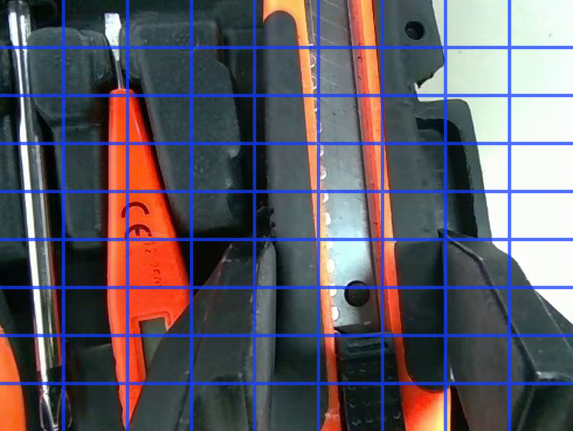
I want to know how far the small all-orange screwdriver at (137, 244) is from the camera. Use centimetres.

9.7

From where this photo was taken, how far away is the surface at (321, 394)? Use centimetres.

9.2

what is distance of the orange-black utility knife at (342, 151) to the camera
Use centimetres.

10.7

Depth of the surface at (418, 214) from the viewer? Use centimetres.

10.1

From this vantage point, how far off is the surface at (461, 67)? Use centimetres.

13.6

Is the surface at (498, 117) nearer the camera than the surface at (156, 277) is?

no

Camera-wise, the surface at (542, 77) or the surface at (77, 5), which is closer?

surface at (77, 5)

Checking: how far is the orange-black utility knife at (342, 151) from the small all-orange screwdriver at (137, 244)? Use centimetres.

4.9

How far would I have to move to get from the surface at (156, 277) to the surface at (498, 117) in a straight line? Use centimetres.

10.7

